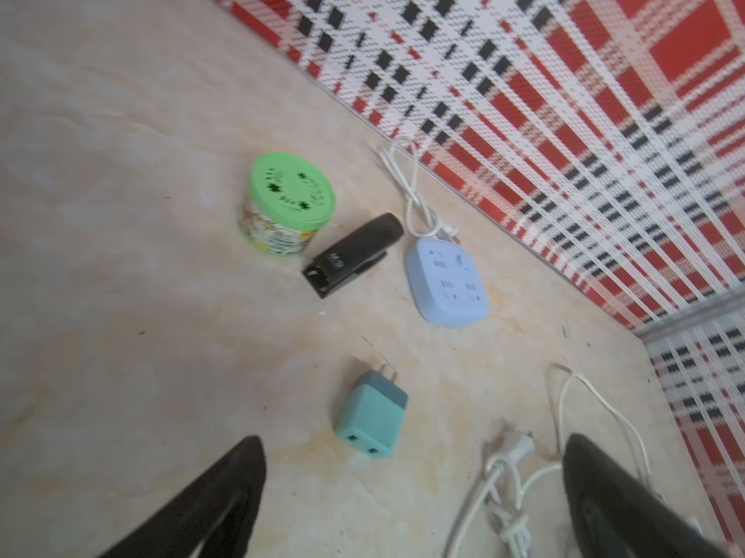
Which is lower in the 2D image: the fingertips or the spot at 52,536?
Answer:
the spot at 52,536
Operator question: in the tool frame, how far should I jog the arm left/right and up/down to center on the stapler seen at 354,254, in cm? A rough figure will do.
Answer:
left: 5cm, down: 2cm
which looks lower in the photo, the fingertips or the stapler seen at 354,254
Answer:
the fingertips
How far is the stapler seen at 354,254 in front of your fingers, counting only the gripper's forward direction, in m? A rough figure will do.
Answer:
about 0.20m
